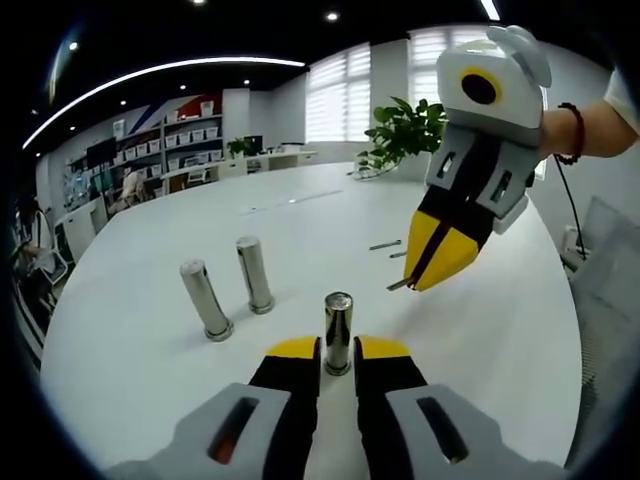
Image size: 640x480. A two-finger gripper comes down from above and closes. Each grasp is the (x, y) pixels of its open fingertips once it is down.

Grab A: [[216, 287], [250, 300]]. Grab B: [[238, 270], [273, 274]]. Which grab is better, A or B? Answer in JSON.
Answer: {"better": "B", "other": "misses"}

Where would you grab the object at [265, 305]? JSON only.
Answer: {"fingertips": [[232, 273], [276, 275]]}

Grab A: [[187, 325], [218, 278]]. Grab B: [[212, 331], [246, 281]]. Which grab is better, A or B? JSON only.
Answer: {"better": "A", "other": "slips"}

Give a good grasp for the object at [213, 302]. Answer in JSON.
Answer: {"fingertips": [[181, 309], [227, 288]]}

